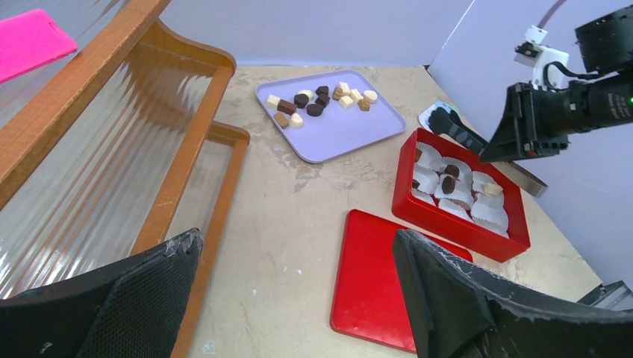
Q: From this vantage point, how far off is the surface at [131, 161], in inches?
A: About 18.8 inches.
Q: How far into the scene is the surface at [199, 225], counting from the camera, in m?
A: About 0.460 metres.
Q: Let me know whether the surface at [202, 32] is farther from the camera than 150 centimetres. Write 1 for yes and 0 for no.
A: 0
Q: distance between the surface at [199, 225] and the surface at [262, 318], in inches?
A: About 6.2 inches.
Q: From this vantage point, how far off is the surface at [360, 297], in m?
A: About 0.470 metres.
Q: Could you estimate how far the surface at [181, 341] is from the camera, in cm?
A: About 36.0 centimetres.
